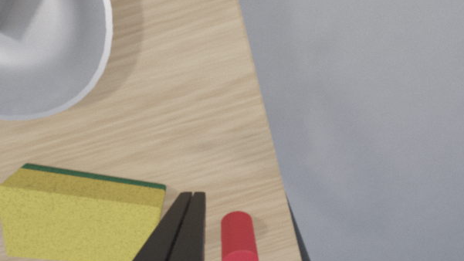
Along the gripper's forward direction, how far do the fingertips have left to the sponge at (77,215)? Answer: 57 millimetres
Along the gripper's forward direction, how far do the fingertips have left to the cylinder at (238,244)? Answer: 65 millimetres
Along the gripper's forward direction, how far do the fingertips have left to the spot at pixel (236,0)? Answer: 85 millimetres
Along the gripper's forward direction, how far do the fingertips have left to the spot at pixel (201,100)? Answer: 89 millimetres
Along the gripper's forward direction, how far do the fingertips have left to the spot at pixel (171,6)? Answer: 81 millimetres
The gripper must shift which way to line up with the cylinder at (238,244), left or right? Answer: right
